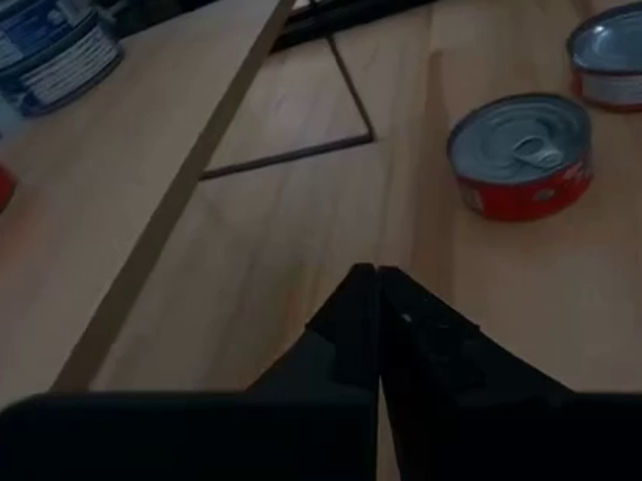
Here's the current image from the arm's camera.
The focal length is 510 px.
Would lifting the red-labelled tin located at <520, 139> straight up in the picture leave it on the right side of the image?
Yes.
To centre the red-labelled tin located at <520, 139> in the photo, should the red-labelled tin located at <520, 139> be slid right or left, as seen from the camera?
Left.
